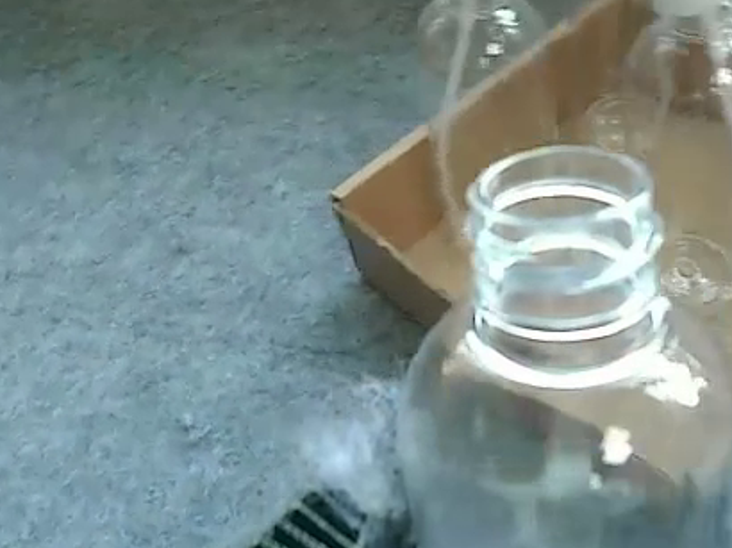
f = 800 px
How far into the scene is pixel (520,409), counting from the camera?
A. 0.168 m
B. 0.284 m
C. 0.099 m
C
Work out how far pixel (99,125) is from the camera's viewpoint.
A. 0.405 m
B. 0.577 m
A
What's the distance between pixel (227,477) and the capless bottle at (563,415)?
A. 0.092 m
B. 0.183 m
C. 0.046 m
B
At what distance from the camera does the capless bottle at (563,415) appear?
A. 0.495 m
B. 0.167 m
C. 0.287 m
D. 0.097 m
D
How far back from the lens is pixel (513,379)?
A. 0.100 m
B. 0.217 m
A
